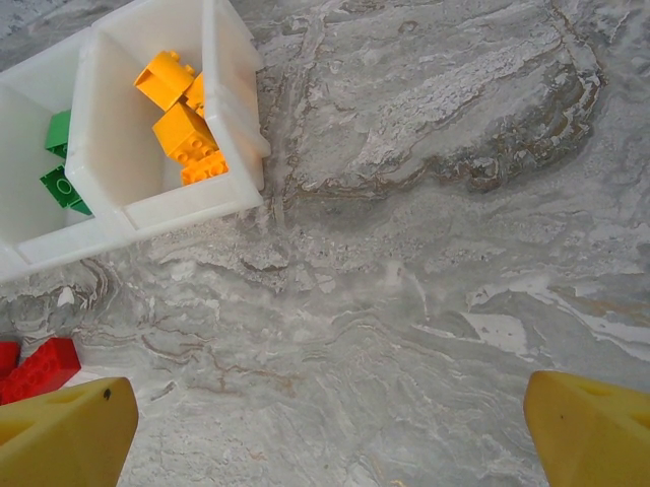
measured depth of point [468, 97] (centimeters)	27.0
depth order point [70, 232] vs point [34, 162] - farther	point [34, 162]
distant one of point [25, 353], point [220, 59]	point [25, 353]
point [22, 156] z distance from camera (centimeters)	36.2
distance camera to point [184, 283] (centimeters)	31.5
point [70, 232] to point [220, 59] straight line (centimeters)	18.3
